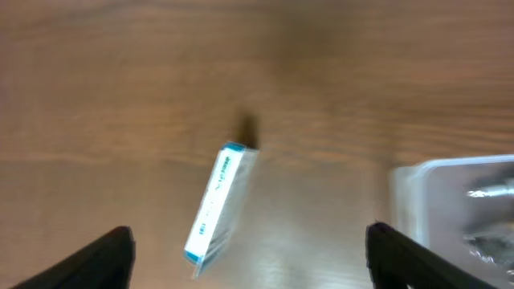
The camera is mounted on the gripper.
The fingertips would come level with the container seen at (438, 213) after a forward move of 174 mm.
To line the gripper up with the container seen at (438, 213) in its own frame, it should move 218 mm to the right and 139 mm down.
